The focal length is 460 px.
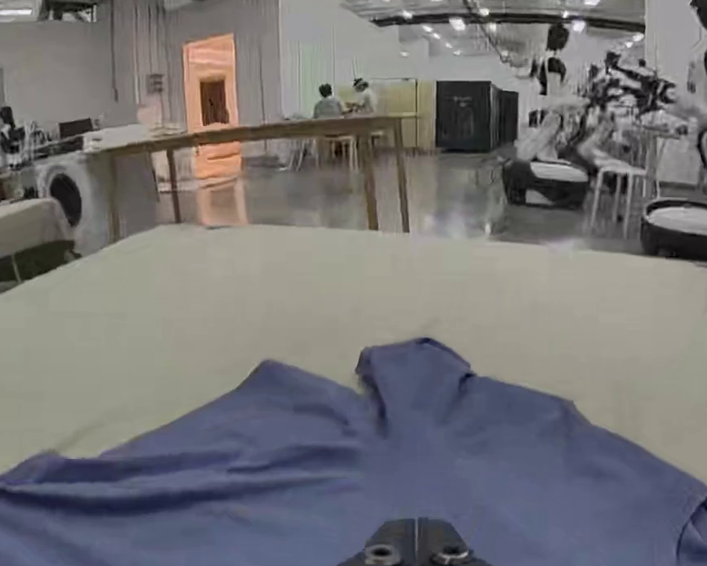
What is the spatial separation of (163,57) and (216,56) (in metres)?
1.034

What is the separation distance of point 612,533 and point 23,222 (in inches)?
87.69

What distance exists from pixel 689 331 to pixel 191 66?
8.411 meters

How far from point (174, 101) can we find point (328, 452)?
27.667 feet

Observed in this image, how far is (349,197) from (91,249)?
2738mm

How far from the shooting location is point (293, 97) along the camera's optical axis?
7.018 metres

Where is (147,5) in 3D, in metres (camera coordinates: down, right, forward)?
(-4.703, -3.589, 6.588)

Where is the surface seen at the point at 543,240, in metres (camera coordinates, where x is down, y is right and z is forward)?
(-0.285, 1.193, 2.771)

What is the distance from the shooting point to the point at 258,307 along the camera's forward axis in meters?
0.717

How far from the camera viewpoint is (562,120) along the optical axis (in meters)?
3.338

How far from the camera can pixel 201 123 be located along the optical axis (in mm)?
7543

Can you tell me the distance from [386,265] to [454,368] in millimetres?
436

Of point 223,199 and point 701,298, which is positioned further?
point 223,199

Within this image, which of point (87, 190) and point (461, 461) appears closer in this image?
point (461, 461)

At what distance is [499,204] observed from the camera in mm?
3865

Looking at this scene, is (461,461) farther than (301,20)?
No

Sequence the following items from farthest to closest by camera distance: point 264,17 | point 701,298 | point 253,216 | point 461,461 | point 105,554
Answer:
point 264,17
point 253,216
point 701,298
point 461,461
point 105,554

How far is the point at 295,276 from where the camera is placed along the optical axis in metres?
0.840

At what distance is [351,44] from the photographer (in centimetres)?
780.9

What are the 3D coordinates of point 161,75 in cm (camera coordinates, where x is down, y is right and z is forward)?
(-359.5, -338.0, 721.4)

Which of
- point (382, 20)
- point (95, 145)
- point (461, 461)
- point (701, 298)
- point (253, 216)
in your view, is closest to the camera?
point (461, 461)

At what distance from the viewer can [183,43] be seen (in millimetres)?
7149

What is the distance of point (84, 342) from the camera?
64.2 cm
